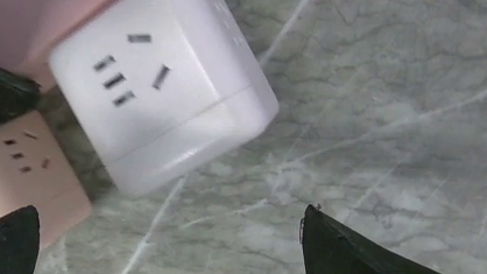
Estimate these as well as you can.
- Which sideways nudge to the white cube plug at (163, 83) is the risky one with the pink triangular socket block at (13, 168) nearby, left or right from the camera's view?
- Left.
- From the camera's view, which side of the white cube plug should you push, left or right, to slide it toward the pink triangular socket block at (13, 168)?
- Right.
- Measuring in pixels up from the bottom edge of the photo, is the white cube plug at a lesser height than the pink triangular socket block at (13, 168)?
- No.
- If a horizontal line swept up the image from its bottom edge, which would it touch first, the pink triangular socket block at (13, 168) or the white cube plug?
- The pink triangular socket block.
